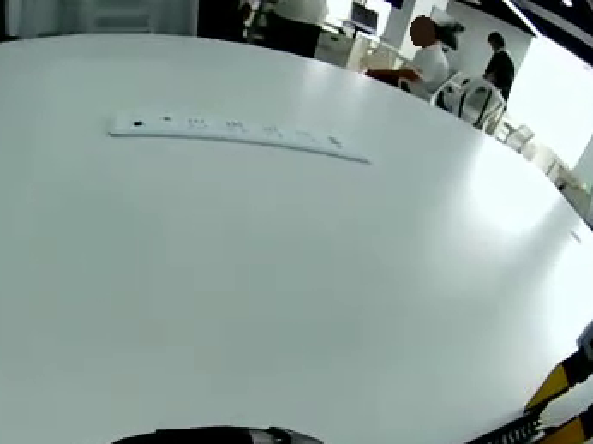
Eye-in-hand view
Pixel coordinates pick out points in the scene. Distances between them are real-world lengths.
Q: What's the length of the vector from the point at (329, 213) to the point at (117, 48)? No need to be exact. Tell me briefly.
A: Just about 21 inches.
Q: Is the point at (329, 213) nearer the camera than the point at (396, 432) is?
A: No
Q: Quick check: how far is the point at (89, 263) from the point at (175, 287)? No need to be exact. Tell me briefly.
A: Estimated: 2 inches.
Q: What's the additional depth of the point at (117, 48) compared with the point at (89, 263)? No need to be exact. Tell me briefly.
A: The point at (117, 48) is farther by 15 inches.
